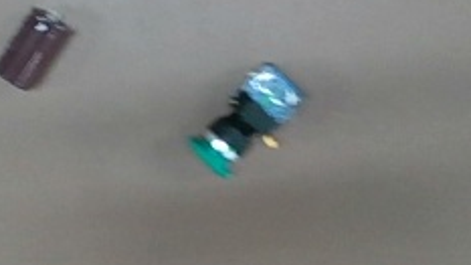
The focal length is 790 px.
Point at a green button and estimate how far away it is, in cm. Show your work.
Position in the image: (239, 126)
Opposite edges: (211, 166), (290, 79)
Size in the image = √((290 - 211)² + (166 - 79)²) = 118 px
Actual size ≈ 7.7 cm
Distance = focal length × actual size / size in the image = 790 × 7.7 / 118 = 51.6 cm
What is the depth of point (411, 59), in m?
0.527
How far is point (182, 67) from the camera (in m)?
0.540
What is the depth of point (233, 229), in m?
0.547
